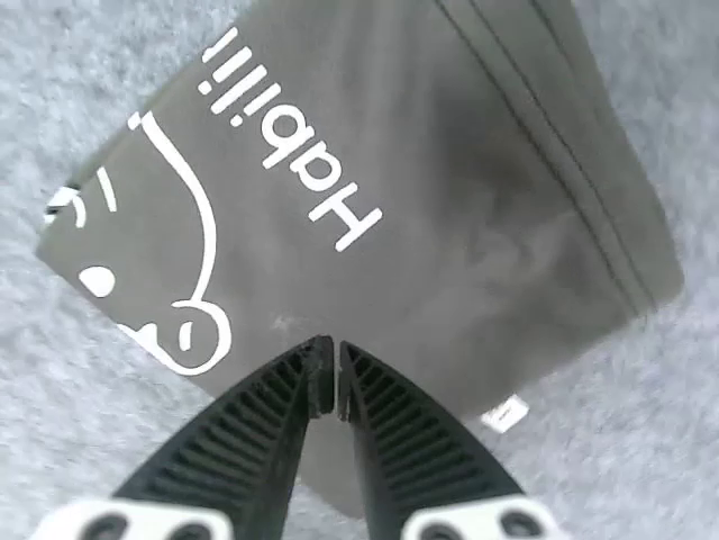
How far does the camera sit from the black shirt at (449, 169)? Answer in a sentence. The black shirt at (449, 169) lies at roughly 0.171 metres from the camera.
Depth of the spot at pixel (190, 280) from the viewer? Answer in a sentence. The spot at pixel (190, 280) lies at roughly 0.190 metres from the camera.
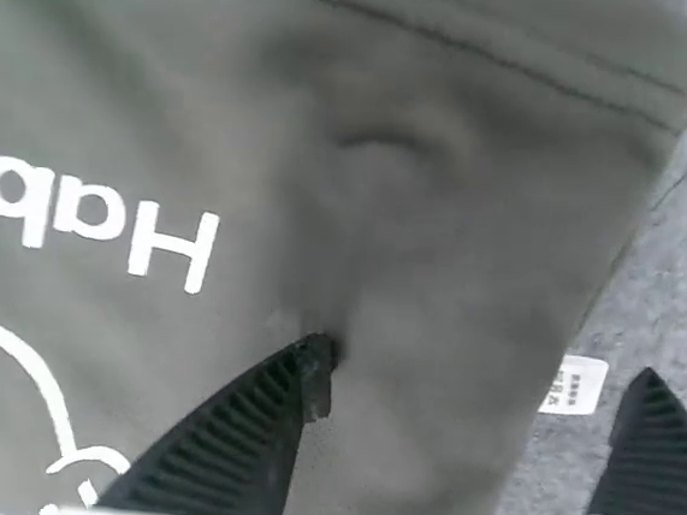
How far does the camera sit from the spot at pixel (224, 202)? Answer in a sentence. The spot at pixel (224, 202) lies at roughly 0.134 metres from the camera.
Depth of the spot at pixel (291, 213) from the viewer? Answer in a sentence. The spot at pixel (291, 213) lies at roughly 0.134 metres from the camera.
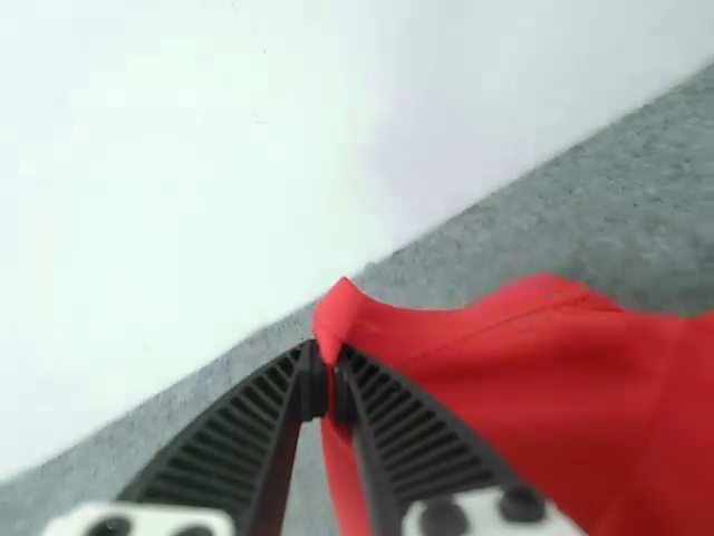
How far does the camera sit from the pale wall at (224, 134)? Answer in a sentence. The pale wall at (224, 134) lies at roughly 0.296 metres from the camera.
Depth of the spot at pixel (31, 165) from the viewer? Answer in a sentence. The spot at pixel (31, 165) lies at roughly 0.275 metres from the camera.
